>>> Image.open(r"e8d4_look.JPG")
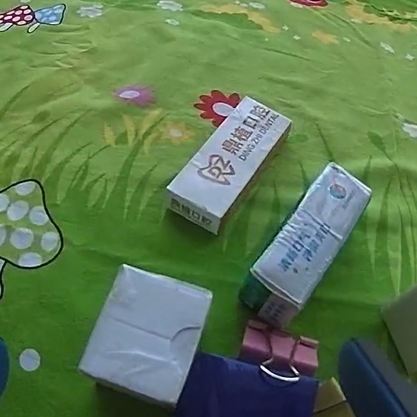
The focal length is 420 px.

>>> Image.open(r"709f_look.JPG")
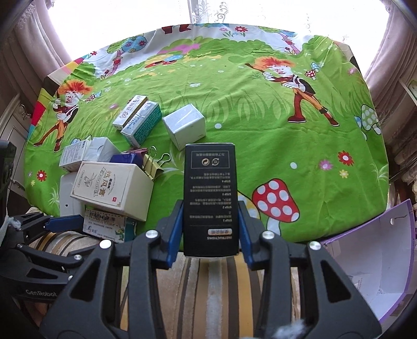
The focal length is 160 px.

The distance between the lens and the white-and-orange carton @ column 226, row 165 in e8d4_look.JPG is 20.2 cm.
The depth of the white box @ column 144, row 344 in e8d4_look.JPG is 13.1 cm.
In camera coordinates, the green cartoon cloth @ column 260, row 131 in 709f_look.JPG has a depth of 22.5 cm.
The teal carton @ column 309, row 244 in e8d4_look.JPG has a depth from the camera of 16.2 cm.
